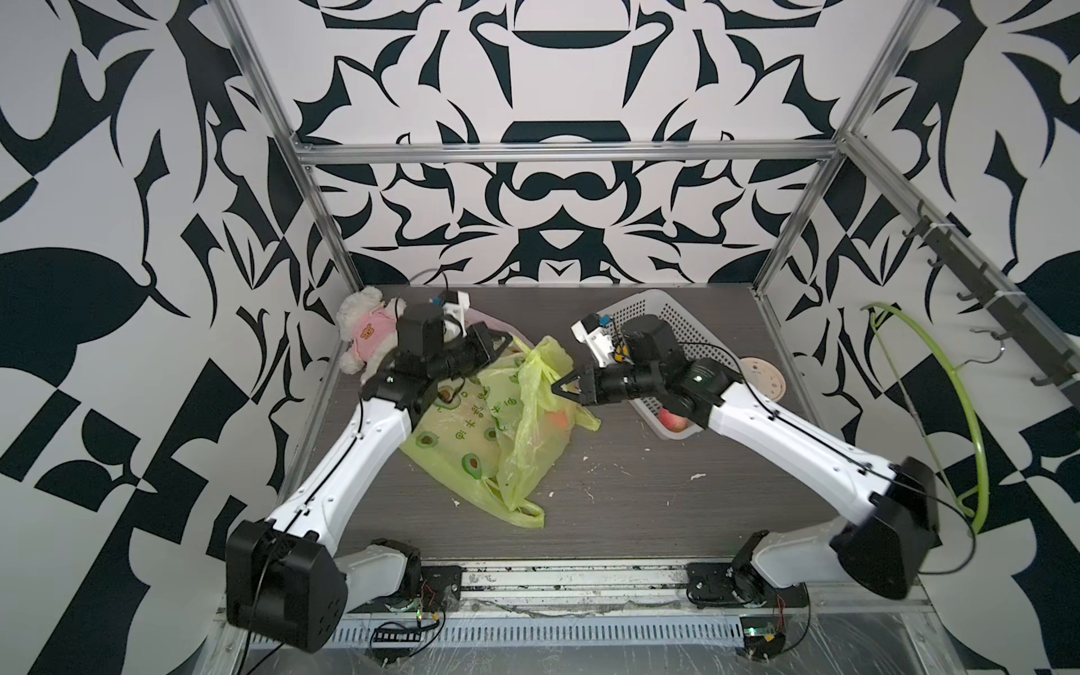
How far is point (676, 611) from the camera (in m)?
0.732
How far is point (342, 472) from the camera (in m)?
0.461
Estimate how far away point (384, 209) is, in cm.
107.2
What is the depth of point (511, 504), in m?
0.794
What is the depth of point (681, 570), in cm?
77.8
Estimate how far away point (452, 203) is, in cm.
106.6
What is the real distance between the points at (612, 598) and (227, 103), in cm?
112.2
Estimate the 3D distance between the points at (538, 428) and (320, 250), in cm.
77.9
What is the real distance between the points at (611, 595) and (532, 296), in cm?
77.6
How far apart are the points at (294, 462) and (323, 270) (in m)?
0.475
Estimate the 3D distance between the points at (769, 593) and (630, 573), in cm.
22.7
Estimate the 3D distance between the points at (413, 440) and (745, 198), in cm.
96.9
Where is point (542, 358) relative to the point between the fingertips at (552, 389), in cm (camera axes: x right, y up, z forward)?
-1.7, 5.2, 2.1
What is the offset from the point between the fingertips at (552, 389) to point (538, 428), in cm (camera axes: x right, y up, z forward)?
-2.5, -6.5, -1.0
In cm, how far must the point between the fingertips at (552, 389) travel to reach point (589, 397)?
10.4
